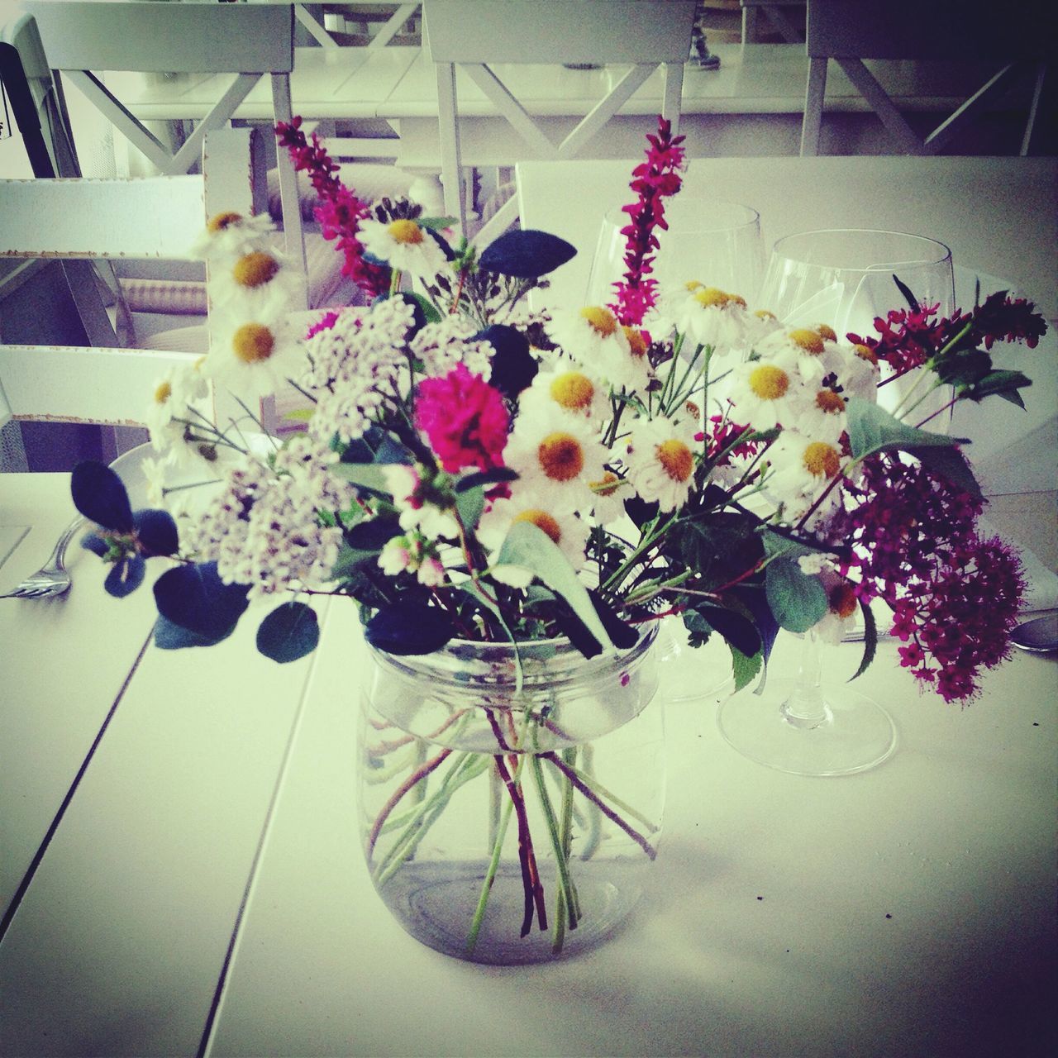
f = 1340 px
Is the wine glass bowl near column 853, row 278 farther from the camera than the pink flower near column 645, row 223, or is it the other way around?
=> the wine glass bowl
which one is more distant the white wine glass near column 687, row 249 or the clear glass vase near column 512, row 793
=> The white wine glass lies farther out.
Check whether the surface at column 506, row 878 lies at a greater depth than the surface at column 754, row 285. Yes or no?
=> No.
Measure the pink flower near column 645, row 223 to the clear glass vase near column 512, row 793, straight line.
=> I'd say 20.3 centimeters.
